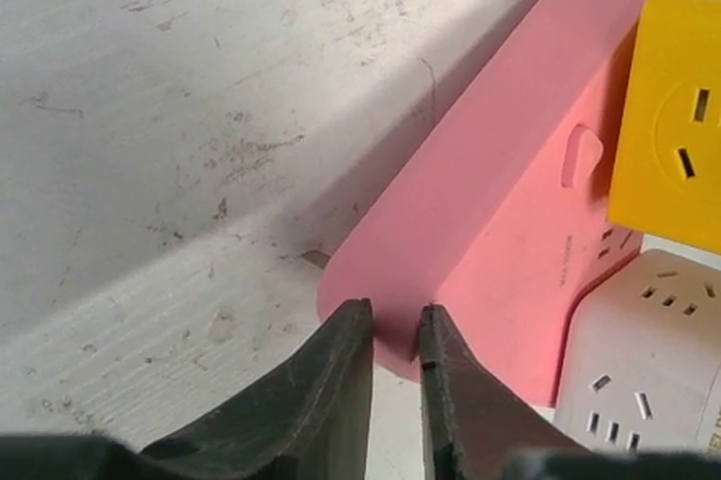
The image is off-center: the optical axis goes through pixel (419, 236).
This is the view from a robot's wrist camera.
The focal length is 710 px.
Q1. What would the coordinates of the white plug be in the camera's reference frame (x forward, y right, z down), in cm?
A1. (18.3, 7.2, 2.8)

